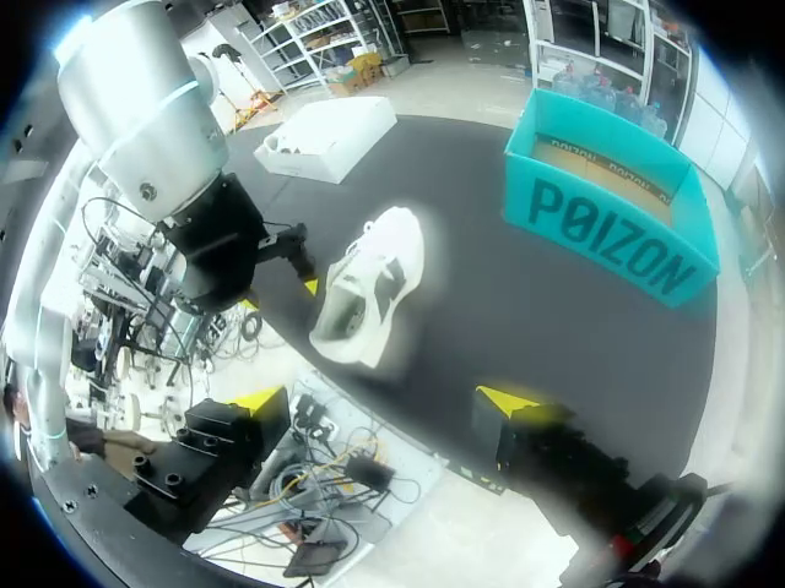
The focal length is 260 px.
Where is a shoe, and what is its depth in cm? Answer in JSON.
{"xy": [369, 288], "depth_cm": 35.2}
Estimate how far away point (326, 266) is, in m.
0.517
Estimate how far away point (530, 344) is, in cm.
33.9
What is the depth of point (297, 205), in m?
0.632
